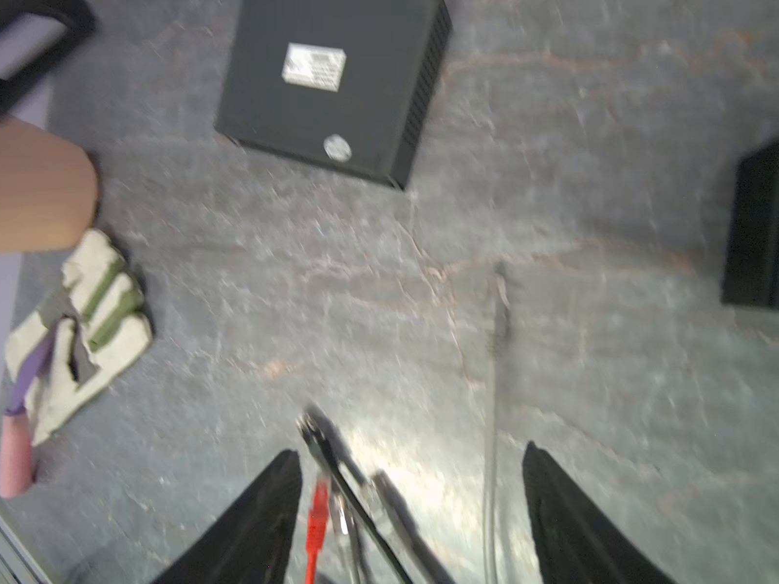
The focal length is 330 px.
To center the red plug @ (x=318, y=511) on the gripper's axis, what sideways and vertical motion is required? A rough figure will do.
left 6 centimetres / down 14 centimetres
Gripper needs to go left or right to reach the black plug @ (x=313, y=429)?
left
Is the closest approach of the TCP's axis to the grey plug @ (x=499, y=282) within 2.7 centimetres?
no
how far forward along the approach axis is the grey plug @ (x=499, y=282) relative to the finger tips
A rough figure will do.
approx. 11 centimetres
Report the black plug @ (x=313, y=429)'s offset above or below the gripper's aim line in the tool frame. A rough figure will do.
down 11 centimetres
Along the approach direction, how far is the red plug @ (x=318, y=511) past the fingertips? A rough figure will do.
approx. 7 centimetres
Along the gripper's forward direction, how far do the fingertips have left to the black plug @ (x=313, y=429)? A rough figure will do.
approx. 10 centimetres
